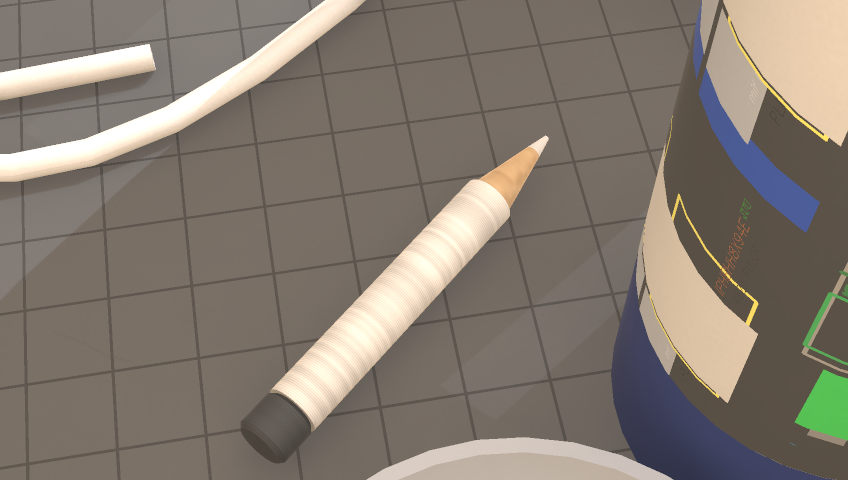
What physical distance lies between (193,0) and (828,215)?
208mm

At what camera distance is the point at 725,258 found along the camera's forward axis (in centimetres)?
20.1

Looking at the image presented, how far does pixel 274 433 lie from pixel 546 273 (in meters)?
0.073

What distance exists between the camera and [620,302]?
0.961 ft

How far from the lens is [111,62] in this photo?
12.67 inches

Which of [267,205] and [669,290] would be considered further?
[267,205]

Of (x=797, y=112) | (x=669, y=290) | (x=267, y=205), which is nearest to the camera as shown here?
(x=797, y=112)

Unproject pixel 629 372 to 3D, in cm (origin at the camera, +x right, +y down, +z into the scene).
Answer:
(4.0, 2.6, 26.2)

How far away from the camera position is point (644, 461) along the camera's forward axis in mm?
269

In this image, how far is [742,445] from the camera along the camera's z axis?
0.232 metres

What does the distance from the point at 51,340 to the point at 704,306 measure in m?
0.146

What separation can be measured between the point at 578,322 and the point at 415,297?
0.037 m

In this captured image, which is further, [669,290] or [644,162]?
[644,162]

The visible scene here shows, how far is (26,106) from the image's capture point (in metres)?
0.322

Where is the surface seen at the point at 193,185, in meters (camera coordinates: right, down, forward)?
(-0.053, -0.013, 0.310)

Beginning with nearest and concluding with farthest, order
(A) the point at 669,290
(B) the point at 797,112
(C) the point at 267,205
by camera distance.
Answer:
(B) the point at 797,112
(A) the point at 669,290
(C) the point at 267,205

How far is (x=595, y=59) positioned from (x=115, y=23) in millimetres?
121

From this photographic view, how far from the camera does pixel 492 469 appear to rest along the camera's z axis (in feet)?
0.813

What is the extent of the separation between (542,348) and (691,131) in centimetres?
9.7

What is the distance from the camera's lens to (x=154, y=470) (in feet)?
0.891

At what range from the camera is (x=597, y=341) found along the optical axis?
28.8 cm

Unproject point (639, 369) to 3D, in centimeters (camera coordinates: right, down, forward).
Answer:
(4.1, 2.5, 25.3)
